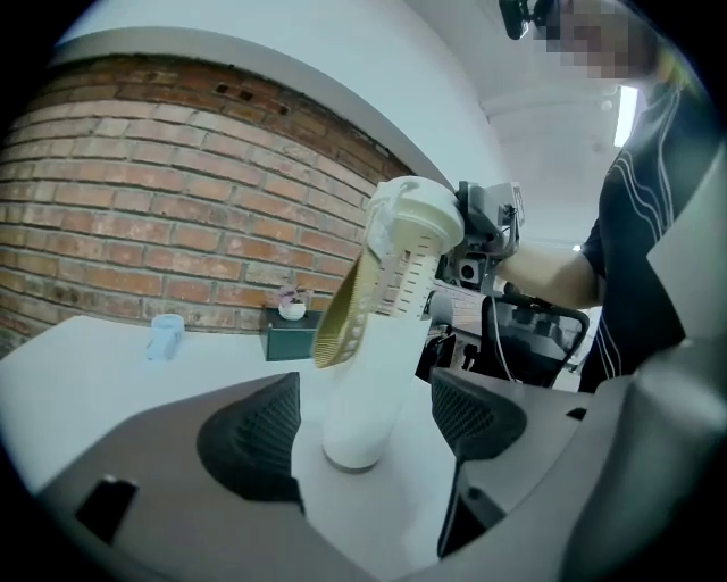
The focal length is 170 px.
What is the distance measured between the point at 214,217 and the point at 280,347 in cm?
32.4

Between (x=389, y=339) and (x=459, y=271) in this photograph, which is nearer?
(x=389, y=339)

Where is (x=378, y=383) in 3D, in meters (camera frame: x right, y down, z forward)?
(0.010, 0.069, 0.117)

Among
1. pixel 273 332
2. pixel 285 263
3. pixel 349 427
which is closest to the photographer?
pixel 349 427

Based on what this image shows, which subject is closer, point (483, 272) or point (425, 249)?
point (425, 249)

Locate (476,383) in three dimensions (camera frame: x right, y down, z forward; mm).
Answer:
(42, 35, 53)

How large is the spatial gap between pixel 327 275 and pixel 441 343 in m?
0.802

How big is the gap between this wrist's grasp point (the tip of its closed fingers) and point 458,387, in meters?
0.060

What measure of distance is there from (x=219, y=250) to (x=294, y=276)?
0.195 m

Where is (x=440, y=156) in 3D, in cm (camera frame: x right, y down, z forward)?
(30.1, -53.8, 55.3)

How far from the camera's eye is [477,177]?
2.744ft

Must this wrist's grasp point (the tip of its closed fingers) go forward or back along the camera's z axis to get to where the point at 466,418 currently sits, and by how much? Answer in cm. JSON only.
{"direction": "back", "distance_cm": 5.8}

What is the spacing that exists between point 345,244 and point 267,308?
0.961ft

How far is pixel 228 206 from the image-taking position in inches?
12.20

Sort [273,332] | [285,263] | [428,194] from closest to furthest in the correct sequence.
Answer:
1. [428,194]
2. [273,332]
3. [285,263]

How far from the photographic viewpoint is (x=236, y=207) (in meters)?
0.322

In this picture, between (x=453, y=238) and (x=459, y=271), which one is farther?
(x=459, y=271)

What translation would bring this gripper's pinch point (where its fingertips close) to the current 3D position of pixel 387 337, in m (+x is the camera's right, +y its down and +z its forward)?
(0.007, -0.022, 0.003)

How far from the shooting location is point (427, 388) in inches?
12.48

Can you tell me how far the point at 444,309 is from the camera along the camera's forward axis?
89.4 centimetres

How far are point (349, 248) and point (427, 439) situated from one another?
0.506m

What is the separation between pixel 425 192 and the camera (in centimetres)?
10.4

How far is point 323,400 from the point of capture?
23.8 centimetres

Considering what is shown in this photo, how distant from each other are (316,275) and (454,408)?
464 mm

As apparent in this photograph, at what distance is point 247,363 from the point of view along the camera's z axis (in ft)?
0.891

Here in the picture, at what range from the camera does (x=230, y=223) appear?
320 millimetres

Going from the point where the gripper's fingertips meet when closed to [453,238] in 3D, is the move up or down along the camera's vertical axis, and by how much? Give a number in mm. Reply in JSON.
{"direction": "up", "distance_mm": 92}
